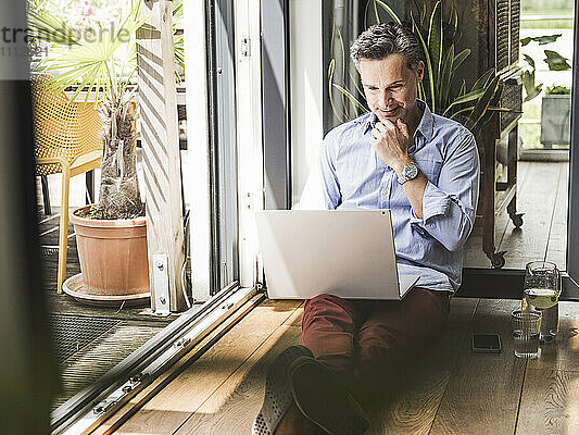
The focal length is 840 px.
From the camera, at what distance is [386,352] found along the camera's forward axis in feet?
8.53

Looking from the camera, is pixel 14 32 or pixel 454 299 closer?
pixel 14 32

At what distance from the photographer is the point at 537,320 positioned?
2964mm

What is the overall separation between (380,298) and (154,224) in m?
0.94

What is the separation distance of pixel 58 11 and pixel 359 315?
141 cm

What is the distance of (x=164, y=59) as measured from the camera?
3.12m

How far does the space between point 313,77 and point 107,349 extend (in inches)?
58.9

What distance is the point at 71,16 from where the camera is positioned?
2.26 metres

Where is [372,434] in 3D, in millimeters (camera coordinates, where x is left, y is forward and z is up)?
(-226, 2312, -594)

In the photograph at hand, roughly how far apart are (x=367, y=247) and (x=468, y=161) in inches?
29.7

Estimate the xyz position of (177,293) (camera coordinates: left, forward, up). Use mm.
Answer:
(441, 3327, -297)

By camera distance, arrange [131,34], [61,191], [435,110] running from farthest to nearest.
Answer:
[435,110] > [131,34] > [61,191]

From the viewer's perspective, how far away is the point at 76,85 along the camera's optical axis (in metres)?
2.37

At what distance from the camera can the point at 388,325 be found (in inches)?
106

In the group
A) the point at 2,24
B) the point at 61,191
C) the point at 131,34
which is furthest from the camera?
the point at 131,34

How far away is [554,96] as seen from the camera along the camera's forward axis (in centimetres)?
336

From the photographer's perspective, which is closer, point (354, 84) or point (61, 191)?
point (61, 191)

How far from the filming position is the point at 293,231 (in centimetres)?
279

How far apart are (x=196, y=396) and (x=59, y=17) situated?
120 cm

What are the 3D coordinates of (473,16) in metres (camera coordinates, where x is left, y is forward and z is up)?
(-0.73, 3.33, 0.79)

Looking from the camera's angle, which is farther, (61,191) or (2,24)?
(61,191)

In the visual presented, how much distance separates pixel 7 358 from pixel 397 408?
1.15m

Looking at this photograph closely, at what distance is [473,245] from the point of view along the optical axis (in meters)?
3.47
